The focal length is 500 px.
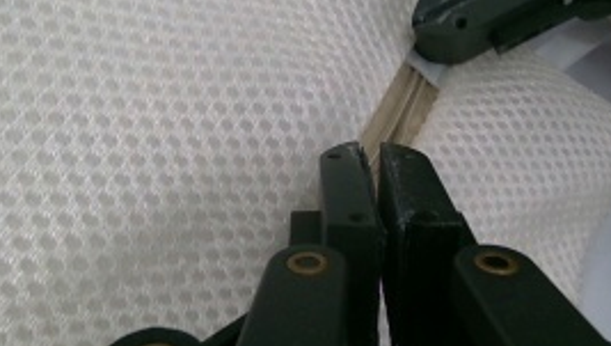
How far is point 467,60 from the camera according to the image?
13.9 cm

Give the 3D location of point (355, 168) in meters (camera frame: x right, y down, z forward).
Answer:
(0.010, -0.001, 0.097)

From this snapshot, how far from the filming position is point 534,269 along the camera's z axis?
2.74 inches

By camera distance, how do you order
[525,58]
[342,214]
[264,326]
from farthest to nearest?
1. [525,58]
2. [342,214]
3. [264,326]

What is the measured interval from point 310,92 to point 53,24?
0.198 ft

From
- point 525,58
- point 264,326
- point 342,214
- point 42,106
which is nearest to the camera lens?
point 264,326

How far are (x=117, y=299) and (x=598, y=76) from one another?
6.88 inches

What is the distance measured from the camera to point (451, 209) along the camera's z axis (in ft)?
0.262

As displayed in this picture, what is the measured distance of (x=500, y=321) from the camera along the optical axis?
0.194ft

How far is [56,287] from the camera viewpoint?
0.097 m

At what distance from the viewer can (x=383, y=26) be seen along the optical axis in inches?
5.58

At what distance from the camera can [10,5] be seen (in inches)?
4.20

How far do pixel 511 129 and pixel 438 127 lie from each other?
2.1 centimetres

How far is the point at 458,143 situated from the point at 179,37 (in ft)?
0.253

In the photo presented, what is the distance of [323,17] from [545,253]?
0.294 feet

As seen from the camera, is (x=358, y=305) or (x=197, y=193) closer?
(x=358, y=305)

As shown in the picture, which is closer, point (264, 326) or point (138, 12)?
point (264, 326)

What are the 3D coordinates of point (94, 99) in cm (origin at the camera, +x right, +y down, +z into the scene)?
(-4.5, -1.6, 10.8)

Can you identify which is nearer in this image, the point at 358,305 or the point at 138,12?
the point at 358,305

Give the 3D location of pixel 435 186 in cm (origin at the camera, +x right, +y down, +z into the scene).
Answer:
(2.3, 0.2, 8.7)

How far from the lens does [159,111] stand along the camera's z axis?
11.3cm

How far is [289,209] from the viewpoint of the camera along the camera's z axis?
12.0 cm

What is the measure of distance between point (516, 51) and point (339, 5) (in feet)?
0.186
